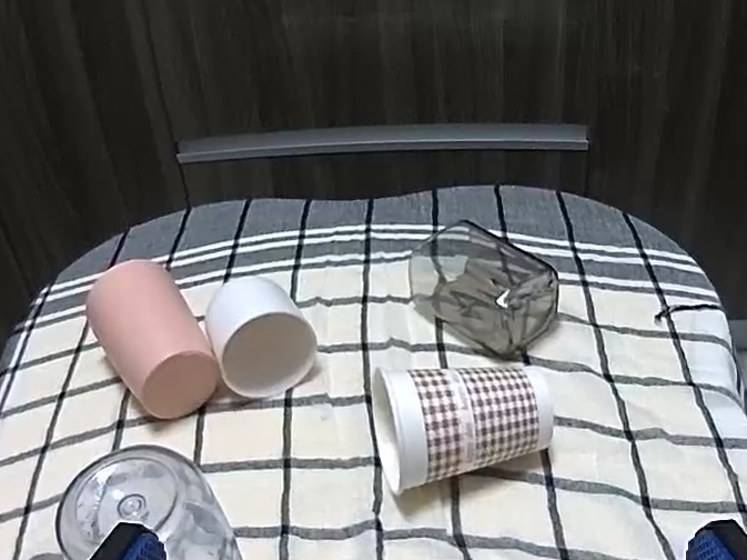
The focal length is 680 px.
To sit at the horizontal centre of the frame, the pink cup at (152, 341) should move right.
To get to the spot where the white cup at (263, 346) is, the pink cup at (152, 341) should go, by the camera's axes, 72 millimetres right, 3 millimetres down and 17 millimetres forward.
